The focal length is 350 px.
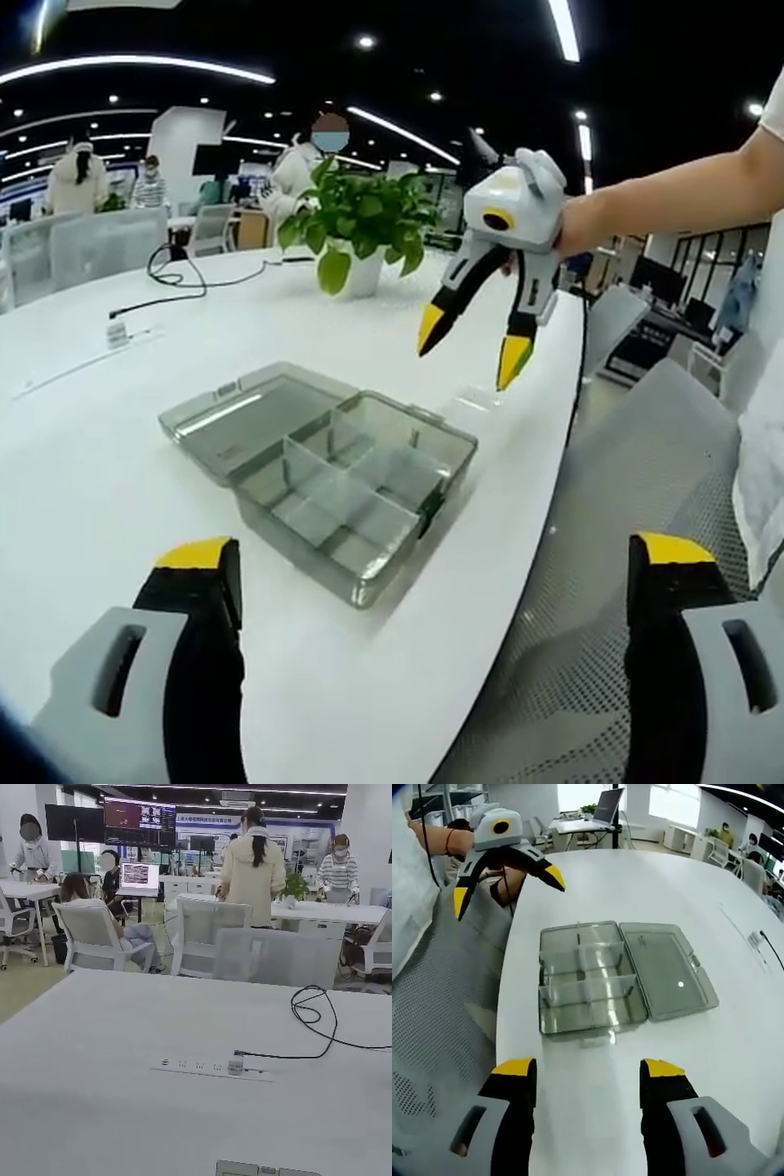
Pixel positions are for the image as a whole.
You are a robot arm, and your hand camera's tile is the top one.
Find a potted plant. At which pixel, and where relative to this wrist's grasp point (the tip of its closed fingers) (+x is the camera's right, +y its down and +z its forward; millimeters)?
(360,223), offset (-88, -401, 527)

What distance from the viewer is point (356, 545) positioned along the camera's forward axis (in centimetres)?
22.5

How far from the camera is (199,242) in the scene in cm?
235.1

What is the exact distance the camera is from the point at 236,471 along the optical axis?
214 millimetres

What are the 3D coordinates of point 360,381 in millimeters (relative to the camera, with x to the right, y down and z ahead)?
(-40, -13, 434)

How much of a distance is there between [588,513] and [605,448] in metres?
0.083

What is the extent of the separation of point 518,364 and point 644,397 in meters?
0.151

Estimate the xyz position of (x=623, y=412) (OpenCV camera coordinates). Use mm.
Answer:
(241, 22, 302)

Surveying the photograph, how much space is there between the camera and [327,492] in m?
0.240

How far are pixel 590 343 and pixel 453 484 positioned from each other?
1141 mm

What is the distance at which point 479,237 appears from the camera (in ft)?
0.971

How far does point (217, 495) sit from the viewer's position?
240mm

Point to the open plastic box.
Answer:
[348,484]

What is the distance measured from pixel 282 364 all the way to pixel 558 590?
1.142 feet

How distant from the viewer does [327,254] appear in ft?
2.165

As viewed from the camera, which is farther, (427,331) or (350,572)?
(427,331)

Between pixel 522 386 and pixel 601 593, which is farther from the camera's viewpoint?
pixel 522 386

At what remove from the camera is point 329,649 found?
155 mm

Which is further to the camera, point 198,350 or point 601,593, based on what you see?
point 198,350
